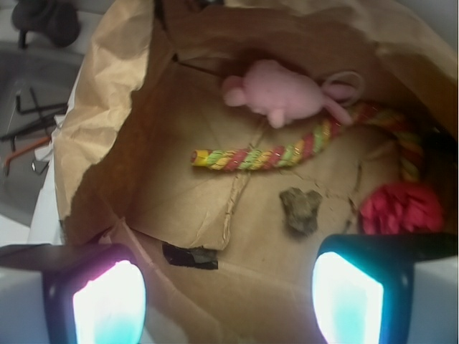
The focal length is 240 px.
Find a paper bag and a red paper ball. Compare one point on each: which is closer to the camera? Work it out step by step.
Paper bag: pixel (92, 136), depth: about 9.8 cm
Red paper ball: pixel (400, 208), depth: about 17.4 cm
Depths: 9.8 < 17.4
Closer to the camera: paper bag
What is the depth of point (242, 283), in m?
0.211
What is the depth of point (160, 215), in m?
0.215
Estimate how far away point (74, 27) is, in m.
0.248
